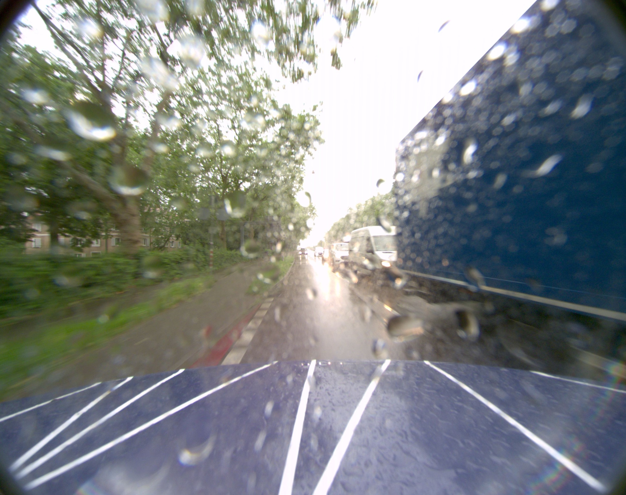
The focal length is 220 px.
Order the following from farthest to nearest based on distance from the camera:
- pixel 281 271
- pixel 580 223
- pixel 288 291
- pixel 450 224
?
pixel 281 271, pixel 288 291, pixel 450 224, pixel 580 223

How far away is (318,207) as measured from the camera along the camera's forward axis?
173 feet

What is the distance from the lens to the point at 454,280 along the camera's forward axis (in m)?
3.34

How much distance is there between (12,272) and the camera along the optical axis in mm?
4964

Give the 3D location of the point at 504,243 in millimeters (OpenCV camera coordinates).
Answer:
(2116, -78, 2445)

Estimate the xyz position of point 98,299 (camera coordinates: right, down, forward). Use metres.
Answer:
(-6.57, 1.51, 6.70)

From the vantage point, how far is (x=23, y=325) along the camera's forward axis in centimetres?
487

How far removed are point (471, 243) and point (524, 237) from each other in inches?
27.8

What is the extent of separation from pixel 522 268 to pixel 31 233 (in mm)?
29276

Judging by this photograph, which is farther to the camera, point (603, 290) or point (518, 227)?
point (518, 227)

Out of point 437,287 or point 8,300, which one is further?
point 8,300

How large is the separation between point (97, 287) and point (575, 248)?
10674mm

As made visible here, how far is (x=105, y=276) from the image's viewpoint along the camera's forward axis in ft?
23.5

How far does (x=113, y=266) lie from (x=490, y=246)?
33.5 ft

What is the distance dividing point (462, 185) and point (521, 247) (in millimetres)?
1210

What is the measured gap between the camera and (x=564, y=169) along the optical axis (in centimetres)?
190

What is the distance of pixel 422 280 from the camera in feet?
13.6

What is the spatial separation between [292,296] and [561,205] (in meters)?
6.92

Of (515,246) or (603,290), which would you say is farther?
(515,246)

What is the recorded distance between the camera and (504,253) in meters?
2.46

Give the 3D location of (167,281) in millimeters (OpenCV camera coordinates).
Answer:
(-6399, 1378, 9584)

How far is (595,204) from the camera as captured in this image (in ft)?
5.58

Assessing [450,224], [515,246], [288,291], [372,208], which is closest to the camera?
[515,246]
